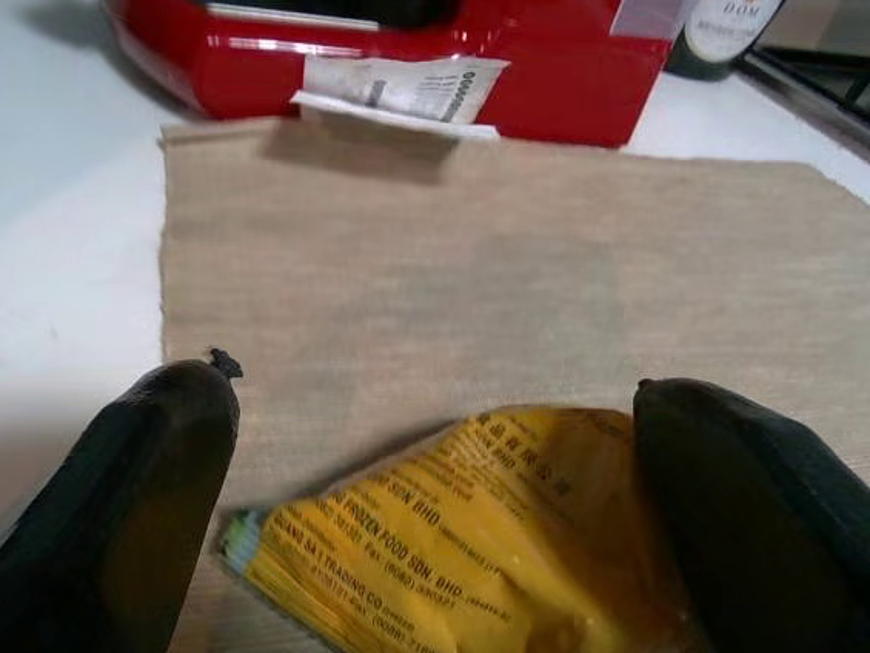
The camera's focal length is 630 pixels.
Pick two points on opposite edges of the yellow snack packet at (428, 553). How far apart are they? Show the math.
True span ~ 7.5 cm
Opposite edges: (222, 553), (665, 553)
Span in the image = 665 - 222 = 443 px
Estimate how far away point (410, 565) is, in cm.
9.8
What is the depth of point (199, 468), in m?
0.08
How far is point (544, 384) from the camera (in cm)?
18.3
